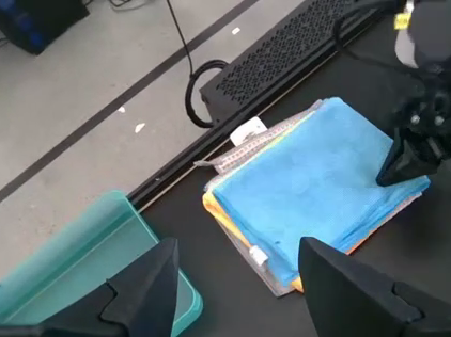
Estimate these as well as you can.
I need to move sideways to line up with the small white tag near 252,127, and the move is 5.0 cm right.
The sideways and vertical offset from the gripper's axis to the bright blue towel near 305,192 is 9.9 cm right and 7.7 cm down.
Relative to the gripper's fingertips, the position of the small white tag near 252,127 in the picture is higher.
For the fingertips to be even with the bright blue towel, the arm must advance 27.8 cm.
